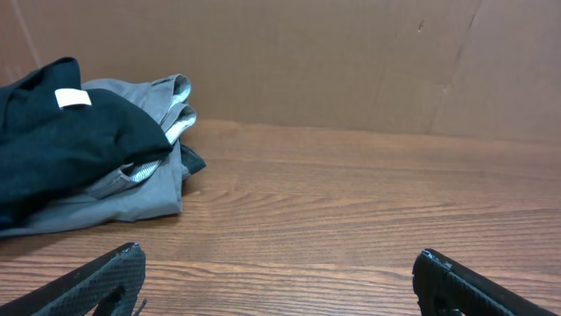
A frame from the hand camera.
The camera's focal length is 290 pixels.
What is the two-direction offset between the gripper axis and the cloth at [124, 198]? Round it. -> Left 17 centimeters, then down 10 centimeters
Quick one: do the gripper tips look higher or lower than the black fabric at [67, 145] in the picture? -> Lower
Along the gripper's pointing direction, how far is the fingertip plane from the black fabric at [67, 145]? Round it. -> 19 centimeters
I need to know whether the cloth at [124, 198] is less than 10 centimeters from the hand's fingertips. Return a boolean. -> False
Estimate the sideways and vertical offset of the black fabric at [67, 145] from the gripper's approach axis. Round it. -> Left 21 centimeters, then down 4 centimeters
